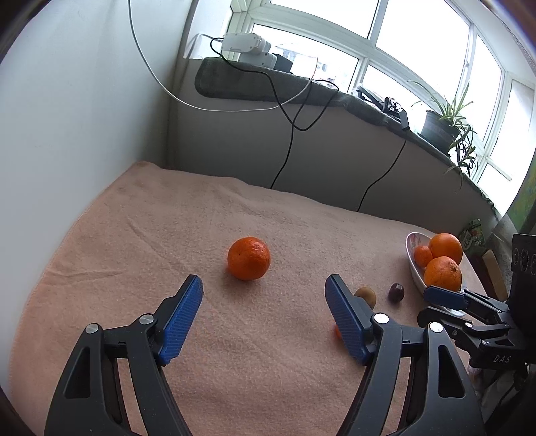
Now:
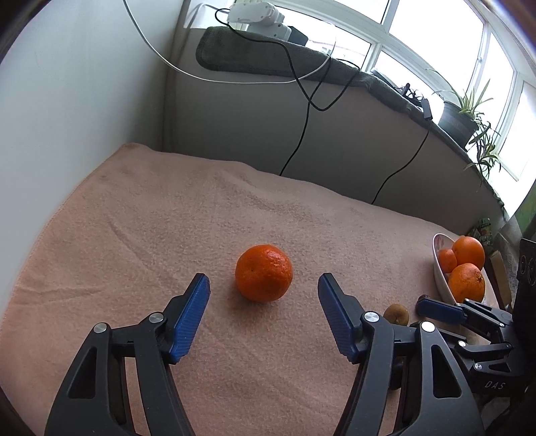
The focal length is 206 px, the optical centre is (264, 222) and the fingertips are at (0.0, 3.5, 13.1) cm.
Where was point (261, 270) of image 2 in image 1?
[245, 253]
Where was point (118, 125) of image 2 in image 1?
[131, 146]
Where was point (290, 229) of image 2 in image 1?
[273, 229]
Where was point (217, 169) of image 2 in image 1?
[215, 184]
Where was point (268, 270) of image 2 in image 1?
[250, 253]
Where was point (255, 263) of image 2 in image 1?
[241, 249]
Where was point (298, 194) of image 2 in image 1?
[281, 202]
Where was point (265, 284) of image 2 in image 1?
[249, 264]
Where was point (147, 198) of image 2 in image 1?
[160, 206]
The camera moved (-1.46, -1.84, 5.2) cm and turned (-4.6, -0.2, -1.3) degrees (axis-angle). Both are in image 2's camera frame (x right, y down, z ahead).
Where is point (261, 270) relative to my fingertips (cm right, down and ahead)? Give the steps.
Same point in image 1: (245, 253)
Lens distortion: small
Without the rotation = (245, 253) rotated by (4.6, 0.2, 1.3) degrees = (245, 236)
Disparity in y = 236 - 270 = -34 px
Pixels from centre = 236 - 222 = 14 px
Depth = (focal length × move down - pixels from centre × move ahead) / disparity = (206 × (-1.84) - 14 × 5.2) / (-34) = (-379.04 - 72.8) / (-34) = -451.84 / (-34) = 13.3 cm
Right of the camera = (x - centre x) × depth / focal length = (261 - 264) × 13.3 / 206 = -0.2 cm
Down from the camera = (y - centre y) × depth / focal length = (270 - 222) × 13.3 / 206 = 3.1 cm
Offset = (right, down, depth) - fingertips = (-0.2, 3.1, 13.3) - (0.0, 3.5, 13.1) = (-0.2, -0.4, 0.2) cm
Between the fingers? yes
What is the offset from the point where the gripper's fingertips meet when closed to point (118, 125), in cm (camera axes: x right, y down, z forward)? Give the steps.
Same point in image 1: (131, 146)
Lens distortion: too large to triangulate
Depth ≈ 20.1 cm
Right of the camera ≈ -19.5 cm
Down from the camera ≈ -12.9 cm
Offset = (right, down, depth) - fingertips = (-19.5, -12.9, 20.1) - (0.0, 3.5, 13.1) = (-19.5, -16.4, 7.0) cm
Between the fingers? no
